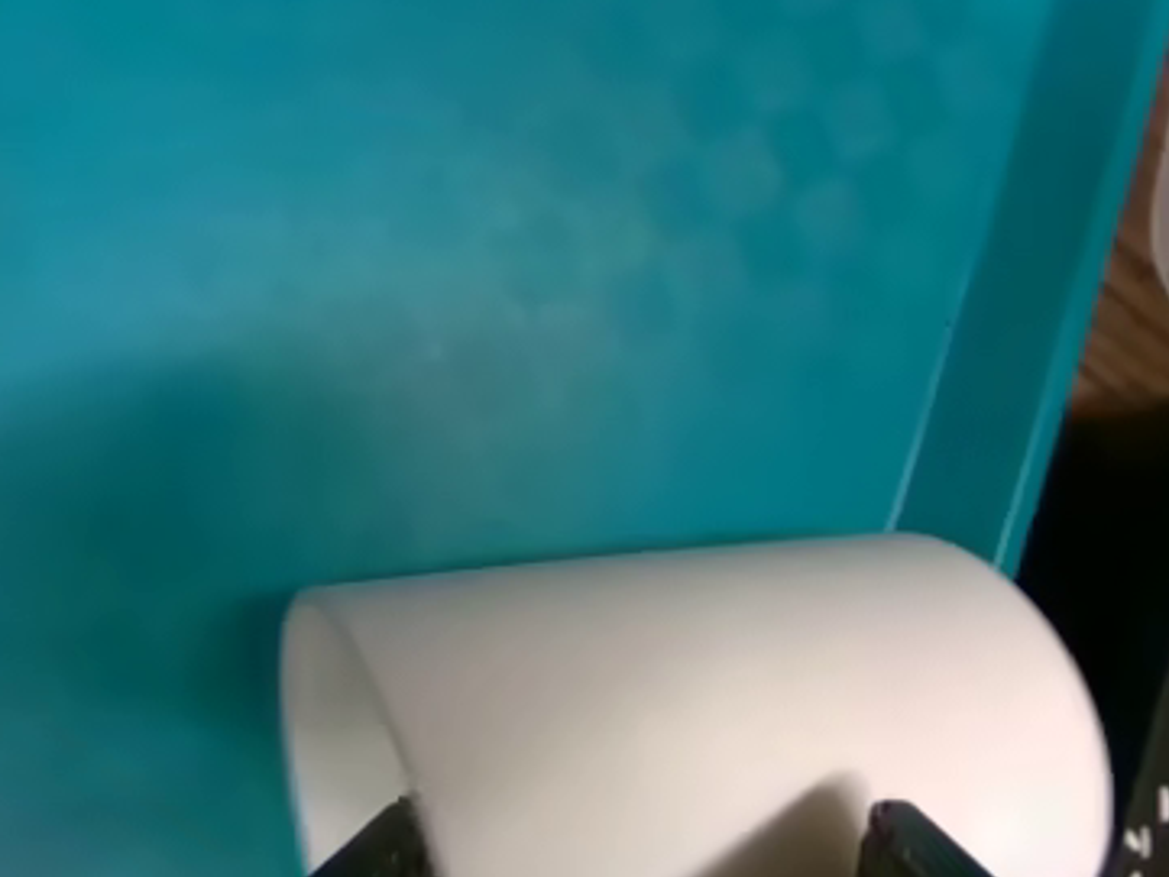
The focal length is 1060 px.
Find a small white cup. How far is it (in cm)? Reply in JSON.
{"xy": [694, 700], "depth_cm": 9.9}
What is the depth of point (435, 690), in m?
0.09
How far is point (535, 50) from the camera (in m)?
0.15
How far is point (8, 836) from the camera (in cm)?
13.1
